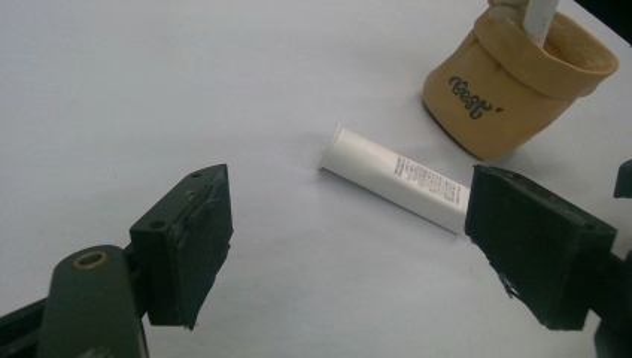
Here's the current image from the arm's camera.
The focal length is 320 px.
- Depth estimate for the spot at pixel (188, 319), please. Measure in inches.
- 3 in
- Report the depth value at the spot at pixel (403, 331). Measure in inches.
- 6 in
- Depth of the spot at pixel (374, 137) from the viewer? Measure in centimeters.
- 21 cm
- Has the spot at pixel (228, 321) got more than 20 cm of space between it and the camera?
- No
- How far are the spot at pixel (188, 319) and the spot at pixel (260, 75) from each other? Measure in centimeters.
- 18 cm
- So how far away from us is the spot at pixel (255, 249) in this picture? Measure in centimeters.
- 15 cm
